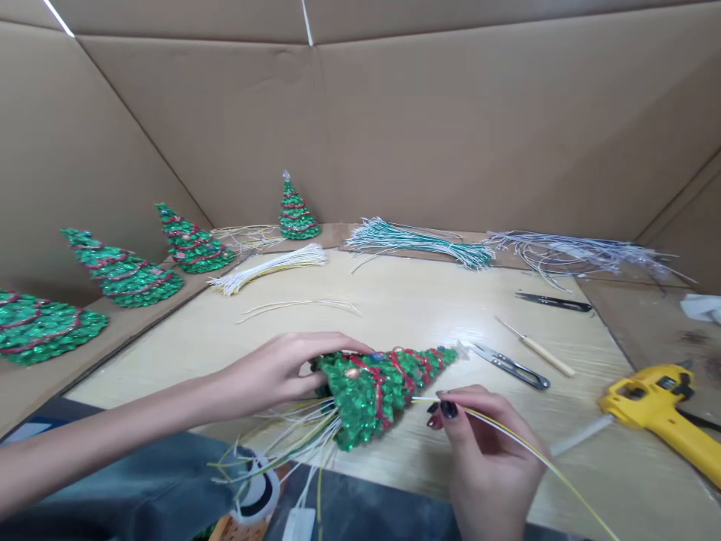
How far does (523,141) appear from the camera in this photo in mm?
537

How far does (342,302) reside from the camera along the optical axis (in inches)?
15.84

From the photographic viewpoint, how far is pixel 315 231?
2.008 ft

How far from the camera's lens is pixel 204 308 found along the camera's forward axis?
42.0 cm

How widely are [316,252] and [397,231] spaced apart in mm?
207

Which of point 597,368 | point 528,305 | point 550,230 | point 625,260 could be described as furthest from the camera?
point 550,230

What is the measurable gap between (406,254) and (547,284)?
0.270 m

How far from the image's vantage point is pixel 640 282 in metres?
0.381

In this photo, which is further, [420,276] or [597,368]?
[420,276]

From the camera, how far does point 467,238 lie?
55.5 centimetres

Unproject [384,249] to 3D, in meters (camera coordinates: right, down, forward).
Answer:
(0.056, -0.063, 0.537)

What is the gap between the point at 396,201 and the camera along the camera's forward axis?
614mm

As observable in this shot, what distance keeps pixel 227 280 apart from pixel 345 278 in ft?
0.708

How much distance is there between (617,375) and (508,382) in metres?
0.135

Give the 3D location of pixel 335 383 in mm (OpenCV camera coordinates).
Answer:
(-20, 122, 192)

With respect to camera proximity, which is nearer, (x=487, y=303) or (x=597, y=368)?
(x=597, y=368)

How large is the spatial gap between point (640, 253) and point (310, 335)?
669mm

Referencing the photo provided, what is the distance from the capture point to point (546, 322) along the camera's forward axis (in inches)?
12.82

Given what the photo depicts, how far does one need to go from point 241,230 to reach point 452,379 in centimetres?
65.6

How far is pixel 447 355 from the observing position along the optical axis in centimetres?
27.3

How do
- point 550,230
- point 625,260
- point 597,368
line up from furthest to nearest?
point 550,230 > point 625,260 > point 597,368

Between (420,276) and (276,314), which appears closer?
(276,314)

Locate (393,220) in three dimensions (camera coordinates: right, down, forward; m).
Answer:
(0.090, -0.180, 0.630)
